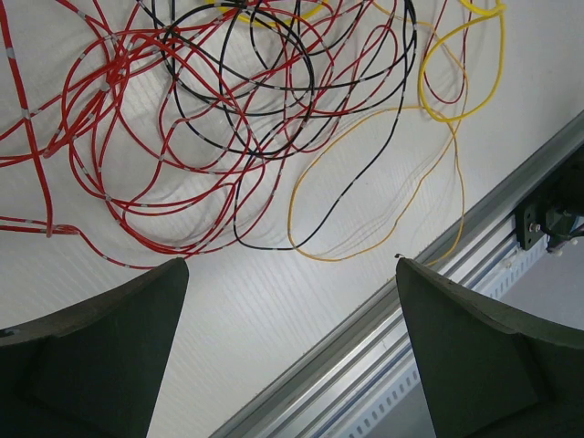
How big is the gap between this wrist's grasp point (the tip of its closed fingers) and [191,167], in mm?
94

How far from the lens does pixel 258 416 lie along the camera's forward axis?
1.005 ft

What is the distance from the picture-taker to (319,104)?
236 mm

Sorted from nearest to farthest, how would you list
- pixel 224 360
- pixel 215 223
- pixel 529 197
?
pixel 215 223 → pixel 224 360 → pixel 529 197

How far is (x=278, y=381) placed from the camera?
306 mm

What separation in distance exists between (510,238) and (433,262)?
0.143 meters

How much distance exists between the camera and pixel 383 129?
0.272 meters

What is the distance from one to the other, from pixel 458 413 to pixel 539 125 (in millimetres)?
412

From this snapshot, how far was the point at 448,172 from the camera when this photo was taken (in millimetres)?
328

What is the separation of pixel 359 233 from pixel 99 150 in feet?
0.645

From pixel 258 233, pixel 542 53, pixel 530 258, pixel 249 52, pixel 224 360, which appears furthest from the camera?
pixel 530 258

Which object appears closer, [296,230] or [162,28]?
[162,28]

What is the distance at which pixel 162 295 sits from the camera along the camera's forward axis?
125 mm

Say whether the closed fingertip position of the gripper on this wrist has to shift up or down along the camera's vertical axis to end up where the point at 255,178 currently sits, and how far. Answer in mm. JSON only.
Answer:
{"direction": "up", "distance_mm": 50}

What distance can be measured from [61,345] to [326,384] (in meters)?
0.304

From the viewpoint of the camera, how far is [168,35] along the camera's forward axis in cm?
16.4

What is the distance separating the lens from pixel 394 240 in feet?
1.051

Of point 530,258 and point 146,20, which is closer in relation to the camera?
point 146,20

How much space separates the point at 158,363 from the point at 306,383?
232 millimetres

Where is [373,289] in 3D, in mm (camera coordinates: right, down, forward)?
(86, 55, 327)

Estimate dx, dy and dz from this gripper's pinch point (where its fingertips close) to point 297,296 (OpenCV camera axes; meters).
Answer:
(0.015, 0.035, 0.133)

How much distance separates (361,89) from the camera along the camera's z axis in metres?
0.249

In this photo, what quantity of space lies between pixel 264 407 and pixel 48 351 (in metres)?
0.272

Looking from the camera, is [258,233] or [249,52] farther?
[258,233]

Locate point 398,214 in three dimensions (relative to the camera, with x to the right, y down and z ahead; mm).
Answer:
(104, -14, 312)

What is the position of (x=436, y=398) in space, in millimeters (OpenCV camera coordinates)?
(48, 51, 106)

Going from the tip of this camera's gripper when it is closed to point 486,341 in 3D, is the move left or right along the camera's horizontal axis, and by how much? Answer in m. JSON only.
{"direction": "right", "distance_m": 0.048}
